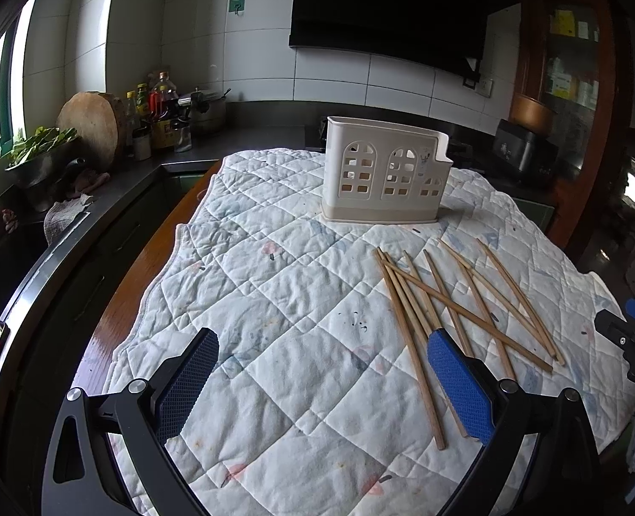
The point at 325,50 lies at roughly 34.8 inches from the camera.
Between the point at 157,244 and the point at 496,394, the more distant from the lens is the point at 157,244.
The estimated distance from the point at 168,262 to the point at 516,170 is 47.9 inches.
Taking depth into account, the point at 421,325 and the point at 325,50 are 46.3 inches apart.
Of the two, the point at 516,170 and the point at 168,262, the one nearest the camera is the point at 168,262.
